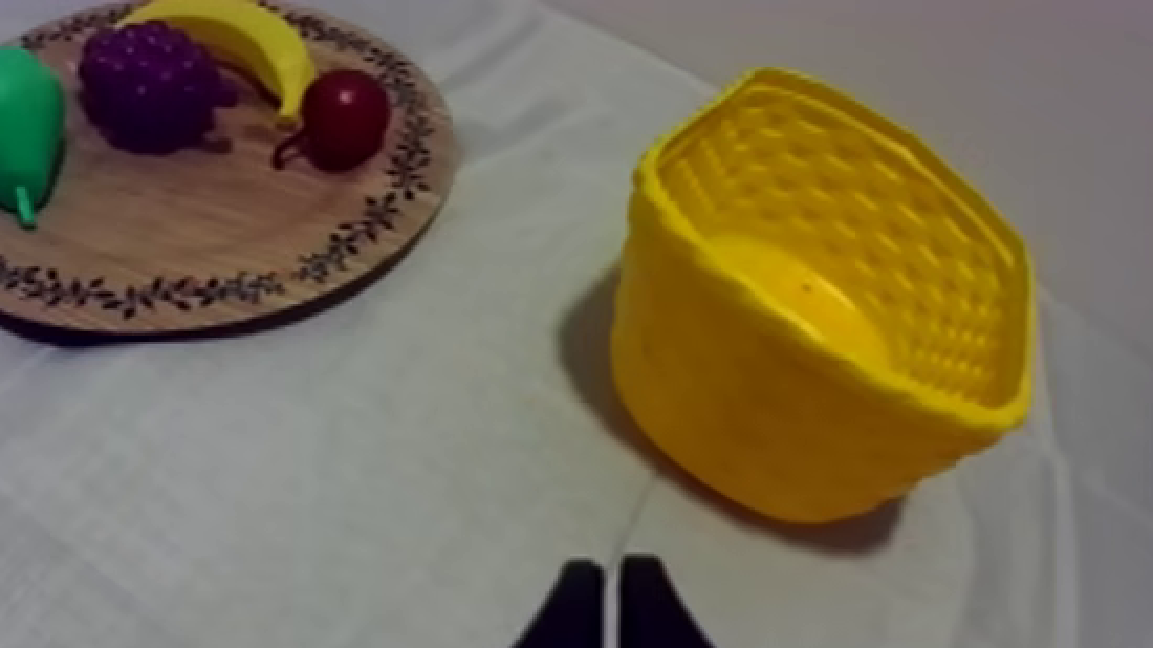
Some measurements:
Is a yellow basket visible? Answer yes or no.
Answer: yes
